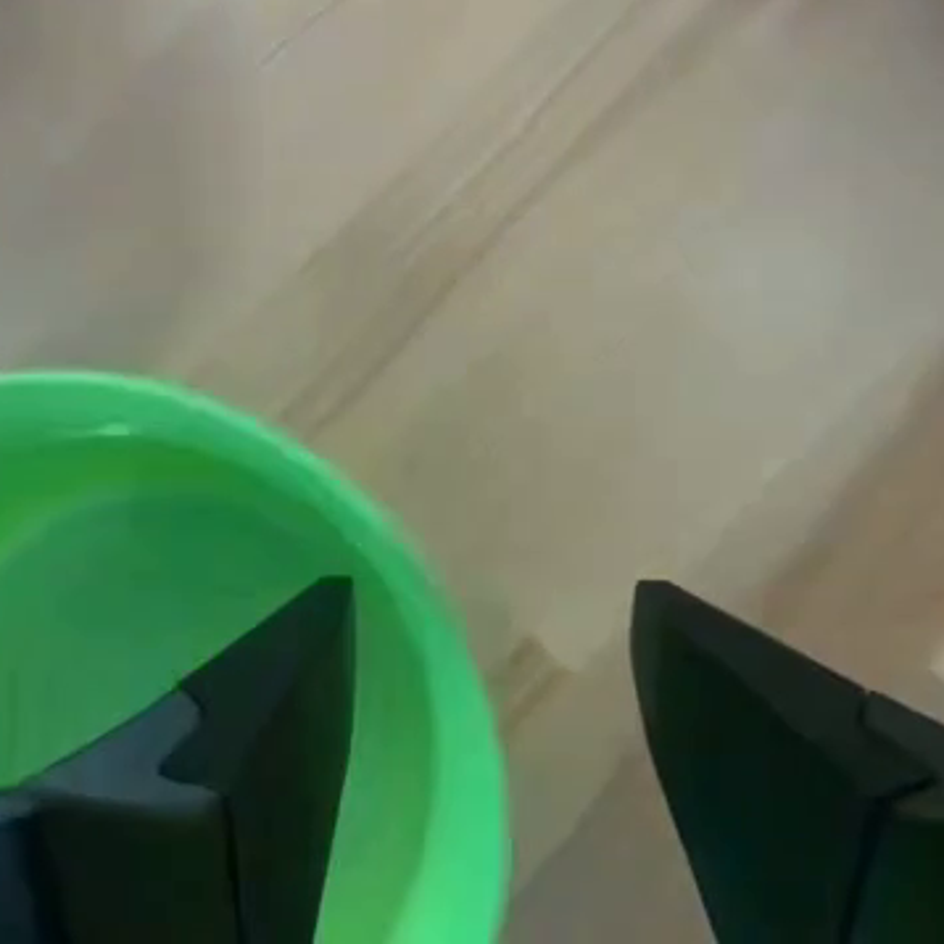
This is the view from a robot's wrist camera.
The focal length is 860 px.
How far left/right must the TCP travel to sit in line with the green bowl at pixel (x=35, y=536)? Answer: left by 79 mm
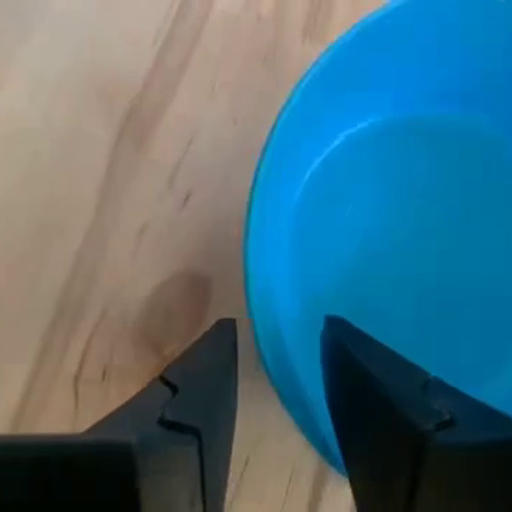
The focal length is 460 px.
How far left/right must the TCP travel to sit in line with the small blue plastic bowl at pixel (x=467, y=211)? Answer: right by 53 mm
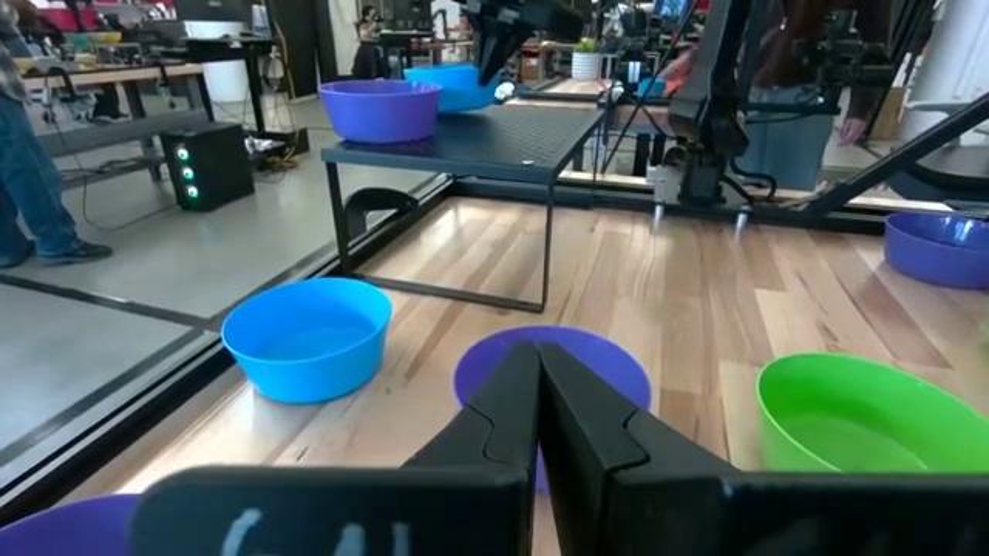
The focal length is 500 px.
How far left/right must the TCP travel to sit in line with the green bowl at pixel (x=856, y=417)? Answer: right by 218 mm
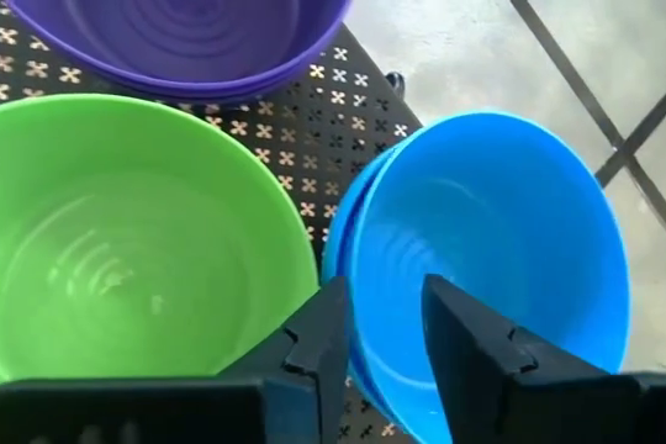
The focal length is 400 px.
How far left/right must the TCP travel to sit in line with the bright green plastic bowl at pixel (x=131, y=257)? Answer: left by 99 mm
